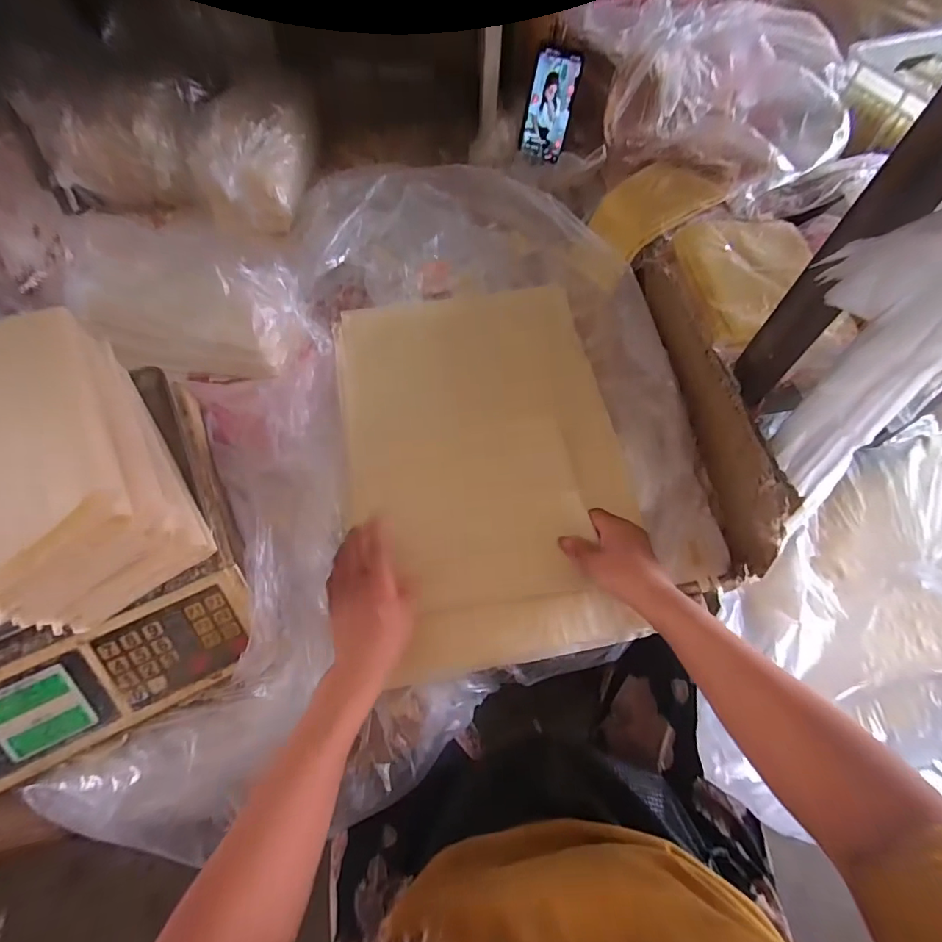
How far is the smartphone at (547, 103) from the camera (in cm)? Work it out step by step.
Edges: (563, 48), (536, 158)
Real size parallel to the image plane ≈ 18.0 cm
Size in pixels = sqrt((563 - 536)^2 + (158 - 48)^2) = 113 px
Focal length ≈ 460 px
Depth = focal length * real size / size in pixels = 460 * 18.0 / 113 = 73.3 cm
